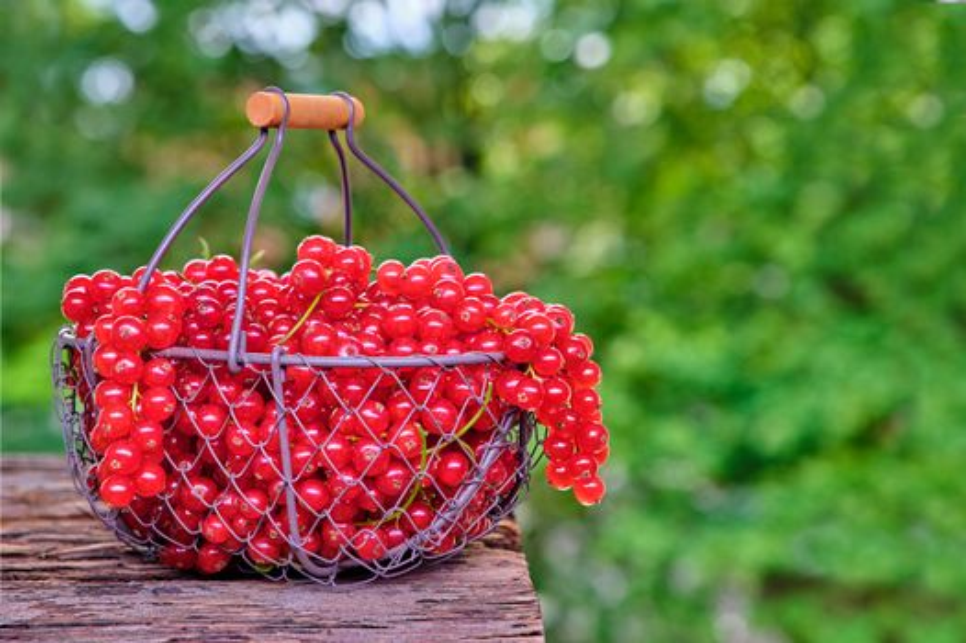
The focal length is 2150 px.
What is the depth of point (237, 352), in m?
0.66
